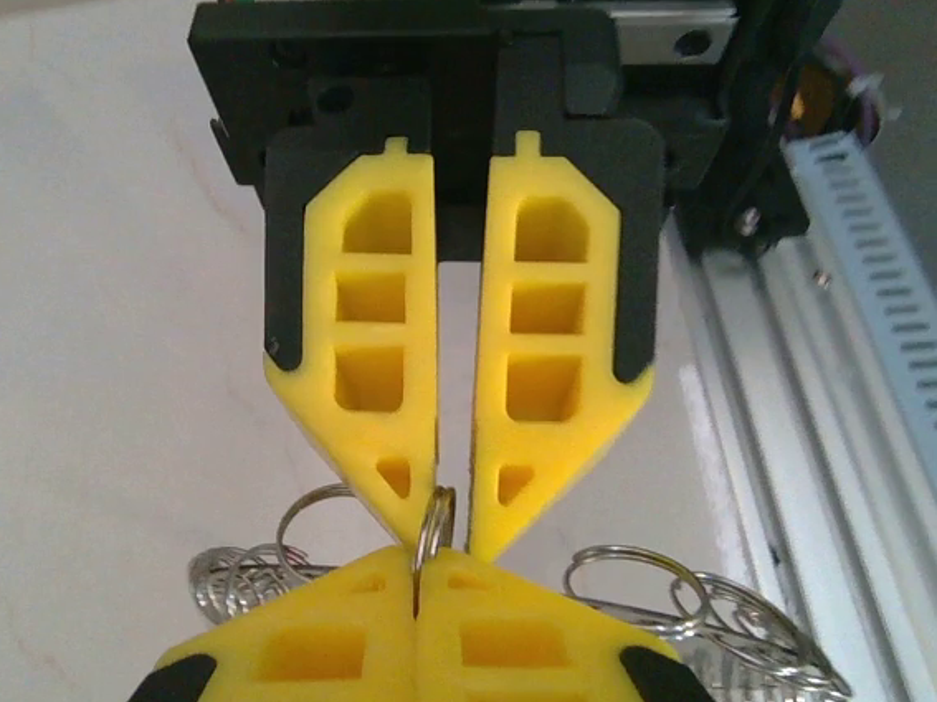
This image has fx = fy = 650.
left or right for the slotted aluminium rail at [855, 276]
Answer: right
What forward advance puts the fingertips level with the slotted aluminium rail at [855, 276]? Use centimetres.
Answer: 27.0
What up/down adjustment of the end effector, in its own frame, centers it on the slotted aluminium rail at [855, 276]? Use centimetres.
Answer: down 5.0
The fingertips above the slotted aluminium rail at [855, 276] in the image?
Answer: no
